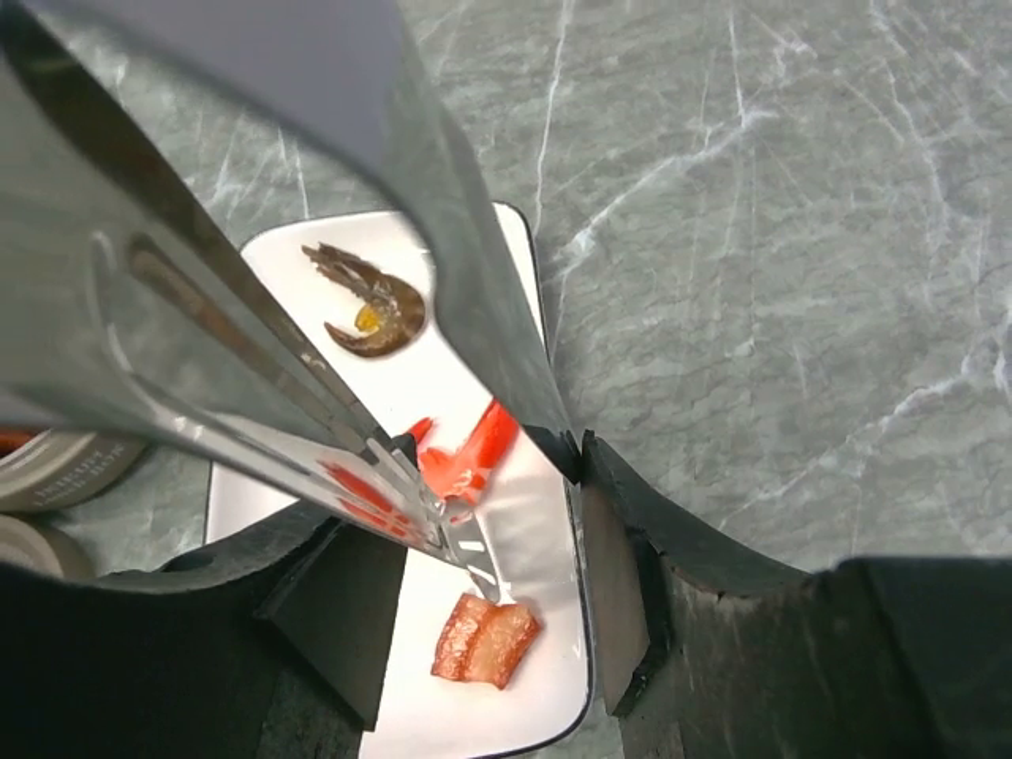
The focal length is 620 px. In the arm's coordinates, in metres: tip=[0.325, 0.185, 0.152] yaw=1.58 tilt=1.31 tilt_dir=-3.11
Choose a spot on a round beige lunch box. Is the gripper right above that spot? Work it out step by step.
Round beige lunch box: at (57, 470)
Going straight down, the gripper lands at: (535, 544)
Error right in the picture ~ -0.210 m
Error up in the picture ~ 0.030 m
Picture right, in the arm's axes = (cos(yaw), sin(yaw)) = (cos(1.58), sin(1.58)) = (-0.009, 1.000)
Picture up, in the arm's axes = (-sin(yaw), cos(yaw)) = (-1.000, -0.009)
Move = error right * picture right + error up * picture up = -0.210 * (-0.009, 1.000) + 0.030 * (-1.000, -0.009) = (-0.028, -0.210) m
Target = tip + move = (0.325, 0.185) + (-0.028, -0.210) = (0.297, -0.025) m
Distance to move = sqrt((-0.028)**2 + (-0.210)**2) = 0.212 m
Lined up (within 0.02 m)? 0.212 >= 0.02, so no
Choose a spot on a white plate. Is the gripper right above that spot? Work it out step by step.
White plate: at (434, 718)
Going straight down, the gripper lands at: (535, 544)
Error right in the picture ~ -0.041 m
Error up in the picture ~ -0.067 m
Picture right, in the arm's axes = (cos(yaw), sin(yaw)) = (cos(1.58), sin(1.58)) = (-0.009, 1.000)
Picture up, in the arm's axes = (-sin(yaw), cos(yaw)) = (-1.000, -0.009)
Move = error right * picture right + error up * picture up = -0.041 * (-0.009, 1.000) + (-0.067) * (-1.000, -0.009) = (0.067, -0.040) m
Target = tip + move = (0.325, 0.185) + (0.067, -0.040) = (0.392, 0.145) m
Distance to move = sqrt(0.067**2 + (-0.040)**2) = 0.078 m
Lined up (within 0.02 m)? 0.078 >= 0.02, so no
